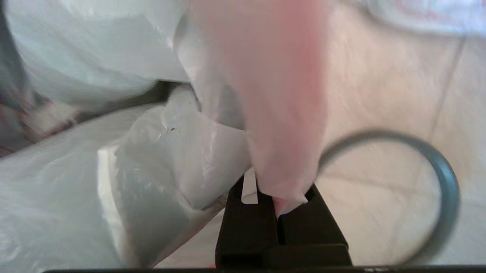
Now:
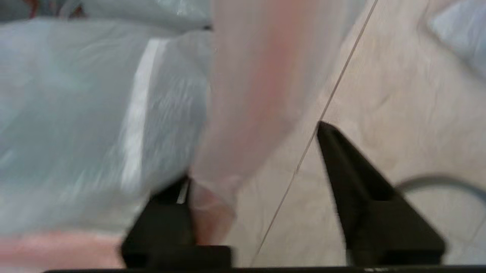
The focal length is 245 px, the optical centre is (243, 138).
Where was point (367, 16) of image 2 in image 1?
out of view
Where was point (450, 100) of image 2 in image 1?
[361, 53]
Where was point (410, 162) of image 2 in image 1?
[337, 122]
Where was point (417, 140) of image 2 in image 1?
[338, 98]
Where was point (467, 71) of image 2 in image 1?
[369, 22]
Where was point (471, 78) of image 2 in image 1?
[374, 28]
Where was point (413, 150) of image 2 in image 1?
[337, 110]
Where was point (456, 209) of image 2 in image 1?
[392, 160]
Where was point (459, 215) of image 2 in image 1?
[396, 165]
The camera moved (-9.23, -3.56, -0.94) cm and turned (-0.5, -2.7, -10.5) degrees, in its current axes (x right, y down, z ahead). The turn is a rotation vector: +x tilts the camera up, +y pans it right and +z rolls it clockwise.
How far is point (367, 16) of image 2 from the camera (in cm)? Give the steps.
Match in image 1: out of view, so can't triangulate
Depth ≈ 32.6 cm
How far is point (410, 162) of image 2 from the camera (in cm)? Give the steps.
Match in image 1: (337, 122)
Lens distortion: small
Without the rotation = (337, 122) rotated by (0.5, 2.7, 10.5) degrees = (352, 138)
Disparity in x = 352 − 410 = -58 px
Pixels from centre = 352 − 243 = 109 px
Depth = (focal length × move right − pixels from centre × move ahead) ÷ disparity = (245 × (-9.23) − 109 × (-0.94)) ÷ (-58) = (-2261.35 − (-102.46)) ÷ (-58) = -2158.89 ÷ (-58) = 37.2 cm
